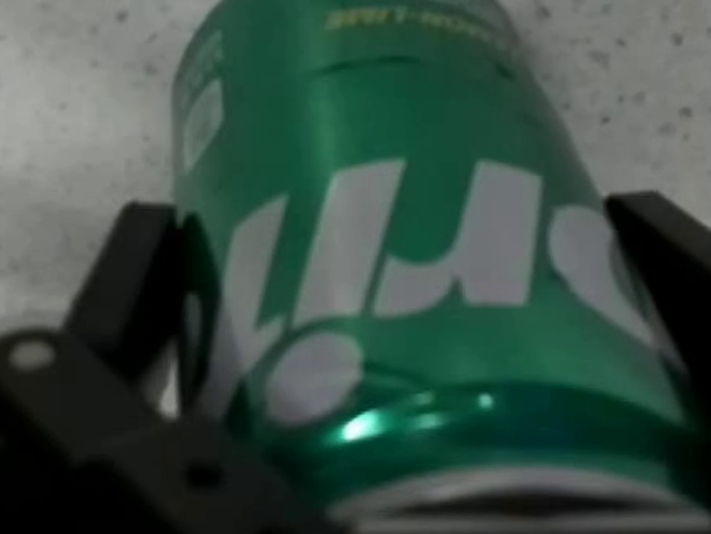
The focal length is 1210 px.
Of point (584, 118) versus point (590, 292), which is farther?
point (584, 118)

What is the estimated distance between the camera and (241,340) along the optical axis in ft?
0.437

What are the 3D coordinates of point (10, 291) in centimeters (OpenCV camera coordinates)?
(-6.4, 0.5, 21.9)

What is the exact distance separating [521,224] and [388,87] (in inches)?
1.04

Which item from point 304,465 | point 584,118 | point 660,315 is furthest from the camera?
point 584,118

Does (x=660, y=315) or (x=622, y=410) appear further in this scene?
(x=660, y=315)

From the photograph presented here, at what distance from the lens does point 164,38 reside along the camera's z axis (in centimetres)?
19.0

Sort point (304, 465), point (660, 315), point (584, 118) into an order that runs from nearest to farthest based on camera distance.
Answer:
point (304, 465) → point (660, 315) → point (584, 118)

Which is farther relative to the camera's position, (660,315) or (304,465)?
(660,315)

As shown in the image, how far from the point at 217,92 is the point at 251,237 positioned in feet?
0.105

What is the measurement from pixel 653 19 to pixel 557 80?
18 millimetres

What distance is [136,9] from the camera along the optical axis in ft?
0.610

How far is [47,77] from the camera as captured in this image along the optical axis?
0.192 meters

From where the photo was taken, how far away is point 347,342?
0.126m

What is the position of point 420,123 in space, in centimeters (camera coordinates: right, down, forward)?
(0.8, -1.7, 14.8)

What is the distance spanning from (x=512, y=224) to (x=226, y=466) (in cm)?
5.6

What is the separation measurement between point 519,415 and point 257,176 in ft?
0.149

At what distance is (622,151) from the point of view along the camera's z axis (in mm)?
217

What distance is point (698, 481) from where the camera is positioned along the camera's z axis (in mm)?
128

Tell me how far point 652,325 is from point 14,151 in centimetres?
11.1

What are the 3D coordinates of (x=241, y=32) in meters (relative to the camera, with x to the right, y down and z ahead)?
(-0.016, -0.033, 0.170)

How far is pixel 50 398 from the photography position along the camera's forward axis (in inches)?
4.24

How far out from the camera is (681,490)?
126mm
